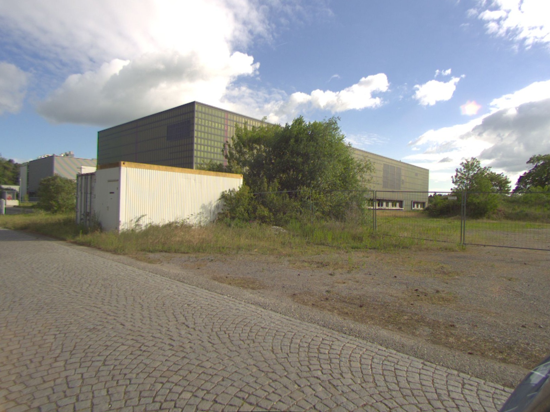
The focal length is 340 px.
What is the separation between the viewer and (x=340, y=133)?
70.8 ft

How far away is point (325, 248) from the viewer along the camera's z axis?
11.1m

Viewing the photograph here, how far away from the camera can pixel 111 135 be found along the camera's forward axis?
142 feet

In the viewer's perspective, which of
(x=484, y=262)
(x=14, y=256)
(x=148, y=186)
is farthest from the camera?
(x=148, y=186)

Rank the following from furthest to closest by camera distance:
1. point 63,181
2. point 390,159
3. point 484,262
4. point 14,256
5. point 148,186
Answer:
point 390,159 → point 63,181 → point 148,186 → point 484,262 → point 14,256

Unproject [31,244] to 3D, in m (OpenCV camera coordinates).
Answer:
(-7.64, 1.15, 10.54)

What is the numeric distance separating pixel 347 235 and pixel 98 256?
28.2 ft

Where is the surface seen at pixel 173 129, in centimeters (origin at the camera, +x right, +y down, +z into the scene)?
(-1018, -733, 3376)

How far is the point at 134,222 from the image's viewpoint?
12.9 meters

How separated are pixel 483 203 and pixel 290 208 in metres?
37.2

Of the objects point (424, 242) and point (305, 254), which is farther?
point (424, 242)

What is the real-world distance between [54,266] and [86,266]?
0.63 m

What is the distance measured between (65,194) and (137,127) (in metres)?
14.9

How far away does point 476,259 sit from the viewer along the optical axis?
31.1ft

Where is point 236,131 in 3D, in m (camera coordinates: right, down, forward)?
(-2.85, -5.27, 24.94)

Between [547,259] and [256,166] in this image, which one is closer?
[547,259]

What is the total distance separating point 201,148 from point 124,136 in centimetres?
1458

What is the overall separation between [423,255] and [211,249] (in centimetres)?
618

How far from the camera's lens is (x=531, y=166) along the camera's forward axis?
7691 centimetres

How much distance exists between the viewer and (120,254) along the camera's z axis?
29.7ft

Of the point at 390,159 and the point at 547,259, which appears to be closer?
the point at 547,259

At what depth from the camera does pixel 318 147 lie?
2035cm

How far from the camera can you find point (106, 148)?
145 ft
